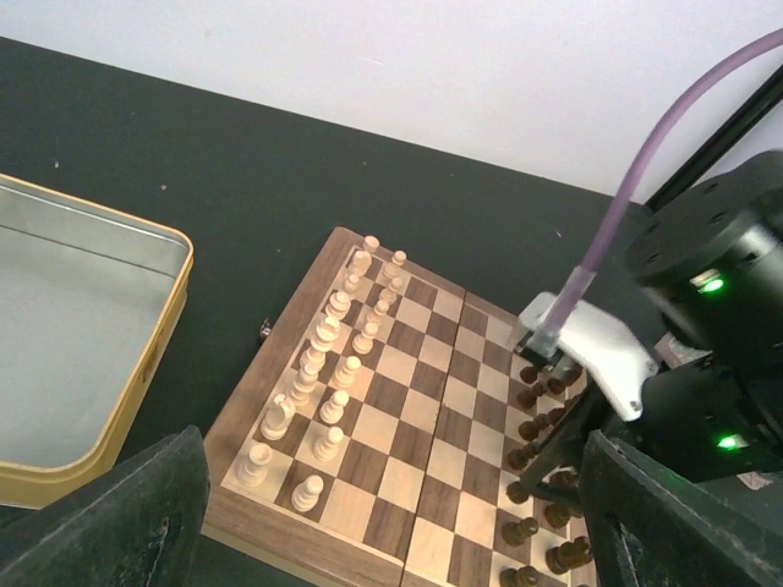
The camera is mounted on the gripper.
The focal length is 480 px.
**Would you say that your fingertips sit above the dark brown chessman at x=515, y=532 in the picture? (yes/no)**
Yes.

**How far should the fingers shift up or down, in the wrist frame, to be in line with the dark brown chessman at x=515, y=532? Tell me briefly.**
Moving 21.3 centimeters down aligns it.

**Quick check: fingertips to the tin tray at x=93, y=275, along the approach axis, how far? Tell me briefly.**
25.3 centimeters ahead.

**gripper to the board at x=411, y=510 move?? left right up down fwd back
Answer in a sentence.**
Move the gripper 0.9 centimeters right, 19.2 centimeters down and 15.1 centimeters forward.

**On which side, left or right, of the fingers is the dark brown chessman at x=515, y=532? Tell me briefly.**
Going by the photo, right.

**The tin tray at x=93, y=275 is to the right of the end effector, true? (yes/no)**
no

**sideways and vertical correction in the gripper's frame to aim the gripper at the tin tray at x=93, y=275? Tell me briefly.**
Move the gripper 22.9 centimeters left and 6.8 centimeters down.

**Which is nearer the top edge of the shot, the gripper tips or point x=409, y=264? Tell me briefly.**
Point x=409, y=264 is closer to the top edge than the gripper tips.

